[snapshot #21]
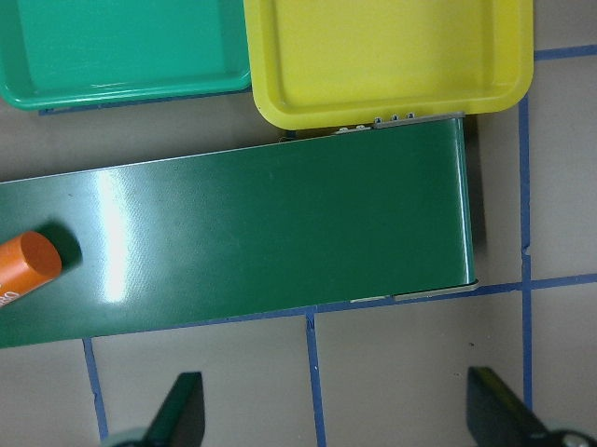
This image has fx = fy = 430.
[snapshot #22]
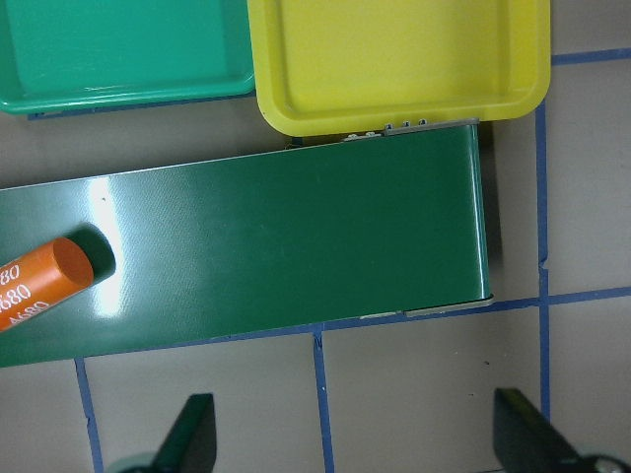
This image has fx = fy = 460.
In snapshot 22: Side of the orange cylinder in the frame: left.
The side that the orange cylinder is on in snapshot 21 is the left.
